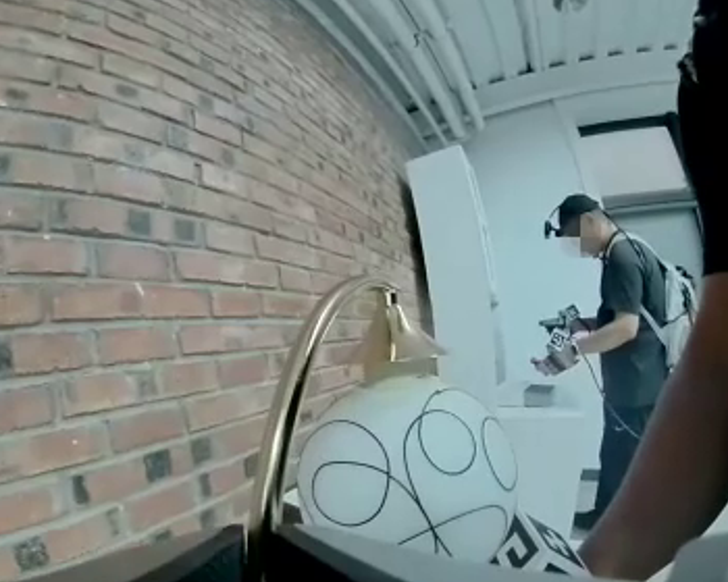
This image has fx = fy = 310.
Question: Give me the range from the camera to pixel (348, 556).
A: 6.8 cm B: 1.4 cm C: 3.1 cm D: 14.9 cm
Answer: A

Question: Give me the range from the camera to pixel (211, 341).
A: 30.4 cm B: 44.5 cm
Answer: B

Question: Give me the range from the camera to pixel (531, 227).
A: 231.6 cm B: 417.8 cm
Answer: A

Question: Give me the range from the camera to pixel (231, 138).
A: 59.5 cm B: 5.8 cm C: 27.5 cm D: 12.7 cm
Answer: A

Question: Give me the range from the camera to pixel (462, 181).
A: 305.8 cm B: 143.3 cm C: 446.8 cm D: 209.3 cm
Answer: B

Question: Give me the range from the camera to pixel (115, 526).
A: 39.8 cm B: 22.7 cm C: 13.0 cm
Answer: B

